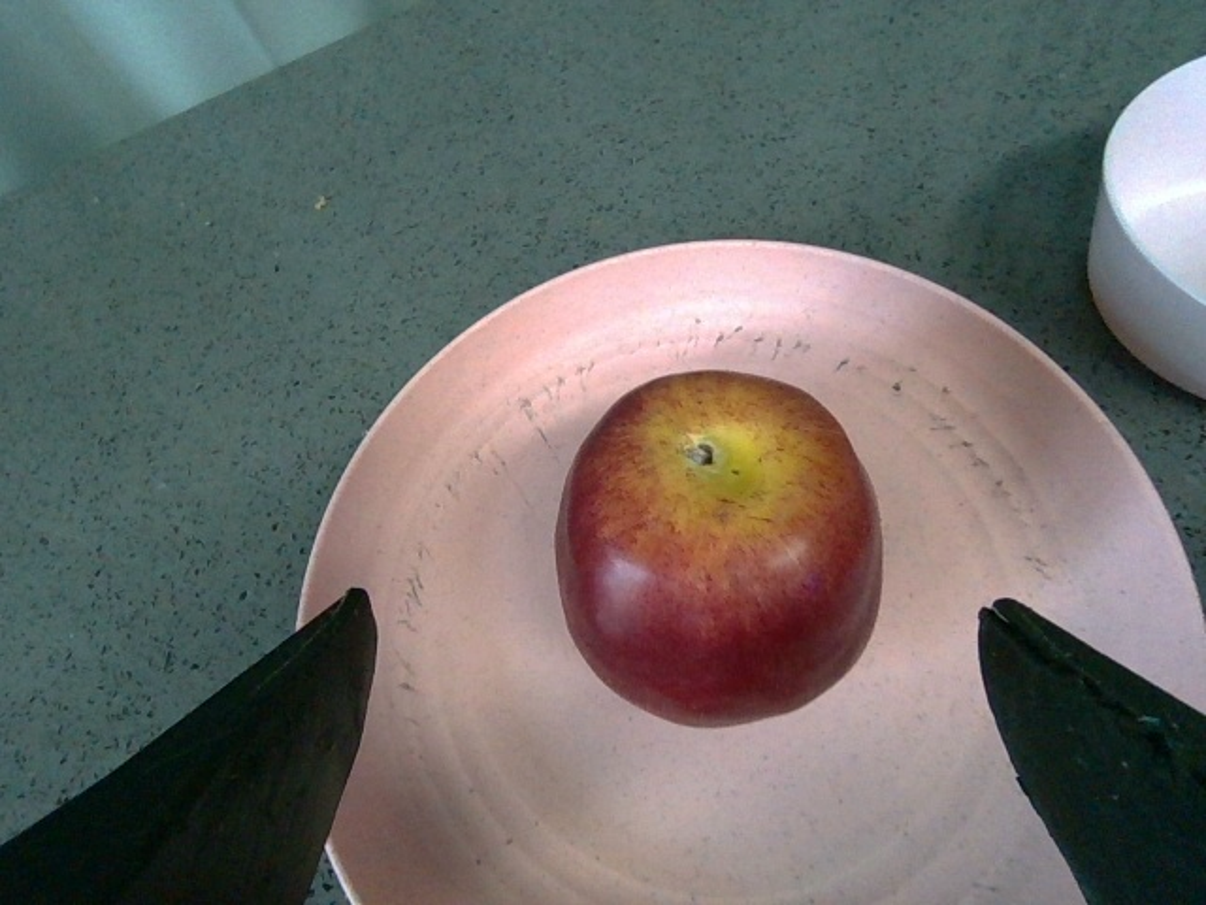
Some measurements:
**Question:** Would you say the apple is narrower than 10 cm?
**Answer:** Yes

**Question:** The bowl @ 1154,198 is where the plate @ 509,781 has to end up. Which way does it move, left or right?
**Answer:** Right

**Question:** Which way, up or down in the image, would the bowl @ 1154,198 have to slide to end up at the apple?
**Answer:** Down

**Question:** In the frame, is the bowl @ 1154,198 to the right or to the left of the apple?
**Answer:** Right

